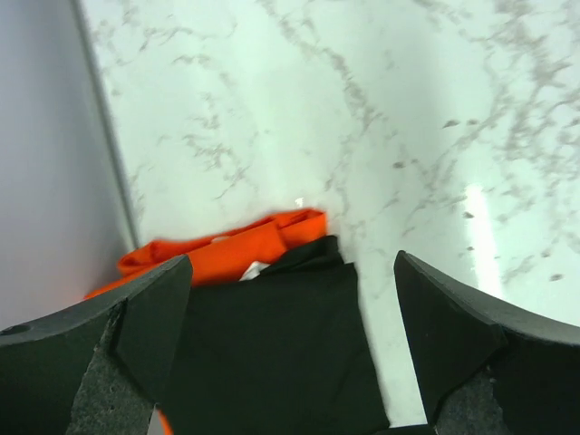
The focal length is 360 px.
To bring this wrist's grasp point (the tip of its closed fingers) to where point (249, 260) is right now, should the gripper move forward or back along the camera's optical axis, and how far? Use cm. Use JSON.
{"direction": "forward", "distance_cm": 20.2}

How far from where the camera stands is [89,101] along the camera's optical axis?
40.1 cm

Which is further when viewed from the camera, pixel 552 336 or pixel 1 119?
pixel 1 119

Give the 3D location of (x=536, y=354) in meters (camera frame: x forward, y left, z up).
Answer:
(0.063, -0.043, -0.024)

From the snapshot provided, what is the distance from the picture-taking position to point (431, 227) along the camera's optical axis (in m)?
0.356

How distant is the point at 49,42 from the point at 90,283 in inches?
10.43

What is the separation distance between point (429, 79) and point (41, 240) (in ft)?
1.306

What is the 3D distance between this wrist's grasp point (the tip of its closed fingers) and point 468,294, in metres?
0.071

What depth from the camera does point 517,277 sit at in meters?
0.351

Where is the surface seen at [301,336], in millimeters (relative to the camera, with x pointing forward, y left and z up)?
(362, -6, -120)

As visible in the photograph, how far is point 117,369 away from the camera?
0.089 meters

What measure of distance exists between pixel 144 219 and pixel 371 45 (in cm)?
30.1

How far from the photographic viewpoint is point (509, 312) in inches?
3.47

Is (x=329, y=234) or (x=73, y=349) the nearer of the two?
(x=73, y=349)

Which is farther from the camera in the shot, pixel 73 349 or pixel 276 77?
pixel 276 77

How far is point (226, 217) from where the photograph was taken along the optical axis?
0.384m

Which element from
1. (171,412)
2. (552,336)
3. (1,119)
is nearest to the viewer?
(552,336)

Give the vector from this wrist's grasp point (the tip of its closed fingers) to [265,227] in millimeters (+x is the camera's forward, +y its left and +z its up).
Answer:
(205, 27, 10)

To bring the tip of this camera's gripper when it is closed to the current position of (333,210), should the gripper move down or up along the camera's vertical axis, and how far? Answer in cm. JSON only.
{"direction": "up", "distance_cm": 2.7}

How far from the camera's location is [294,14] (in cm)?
35.0

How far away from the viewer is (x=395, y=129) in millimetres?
350

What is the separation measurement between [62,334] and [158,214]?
34.4 cm

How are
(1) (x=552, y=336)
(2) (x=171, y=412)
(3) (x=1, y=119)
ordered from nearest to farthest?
1. (1) (x=552, y=336)
2. (3) (x=1, y=119)
3. (2) (x=171, y=412)

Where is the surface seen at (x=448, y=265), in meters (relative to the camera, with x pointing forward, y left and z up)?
(0.359, -0.155, -0.047)

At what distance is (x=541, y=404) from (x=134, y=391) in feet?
0.316

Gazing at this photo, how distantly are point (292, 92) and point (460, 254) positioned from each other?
9.27 inches

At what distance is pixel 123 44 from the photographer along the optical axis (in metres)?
0.377
